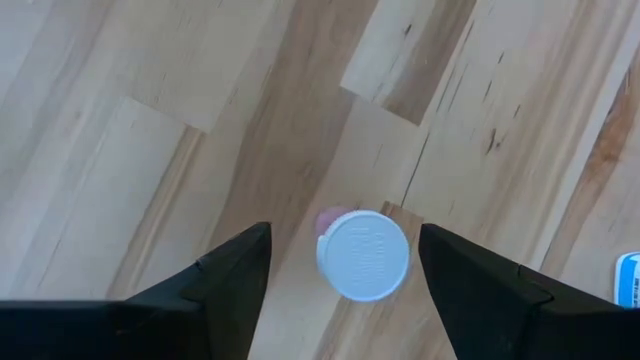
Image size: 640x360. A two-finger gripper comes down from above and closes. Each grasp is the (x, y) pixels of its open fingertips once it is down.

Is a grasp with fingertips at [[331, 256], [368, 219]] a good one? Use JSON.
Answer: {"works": false, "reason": "too_narrow"}

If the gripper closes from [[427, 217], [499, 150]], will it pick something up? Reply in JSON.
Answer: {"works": false, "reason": "misses"}

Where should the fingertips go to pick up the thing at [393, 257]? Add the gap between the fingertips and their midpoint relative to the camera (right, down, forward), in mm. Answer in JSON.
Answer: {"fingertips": [[300, 279], [398, 198]], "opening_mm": 49, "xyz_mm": [11, 22, 125]}

